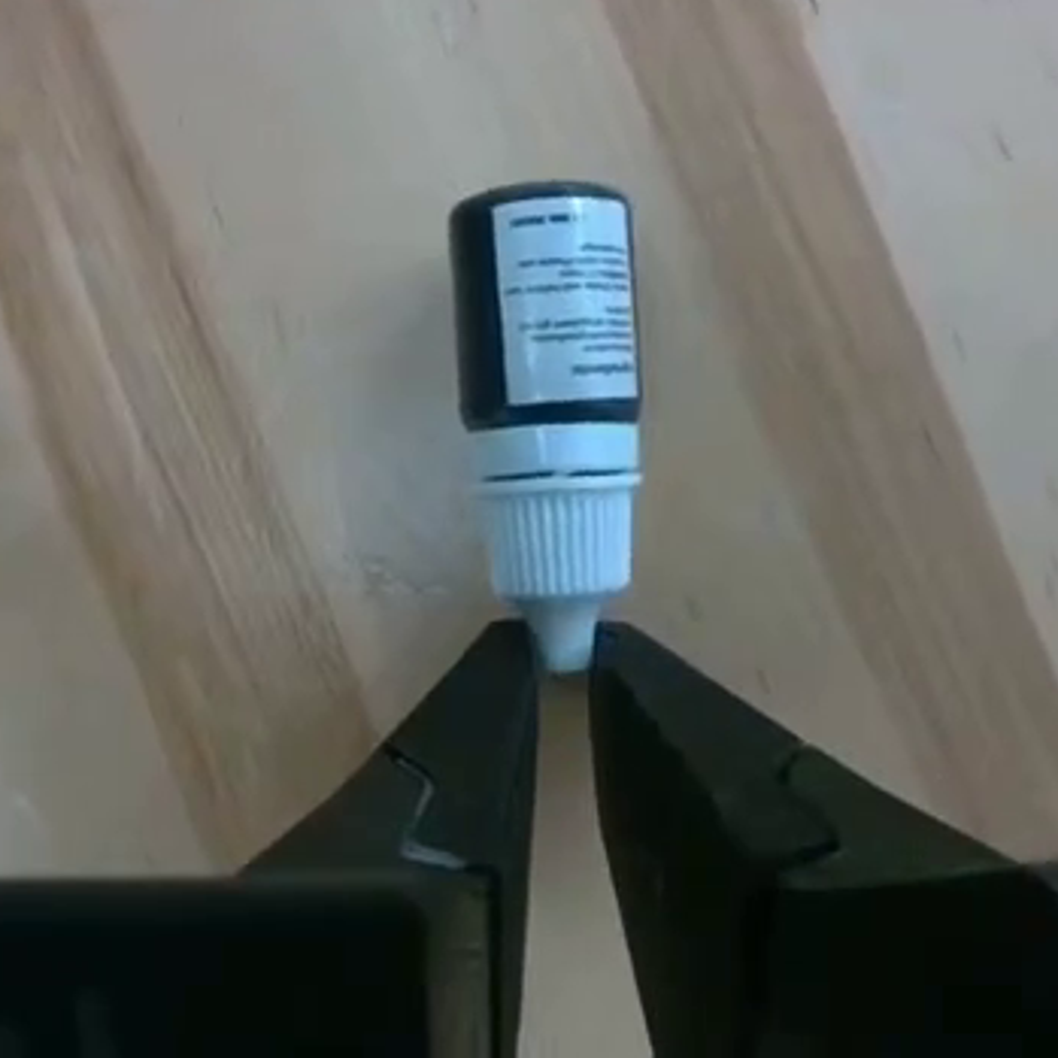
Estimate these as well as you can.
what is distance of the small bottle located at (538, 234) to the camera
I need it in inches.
The small bottle located at (538, 234) sits about 3.6in away.
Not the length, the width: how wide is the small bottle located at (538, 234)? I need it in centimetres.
Around 1.6cm across.
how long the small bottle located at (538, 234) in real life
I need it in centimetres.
Looks like 4.8cm.
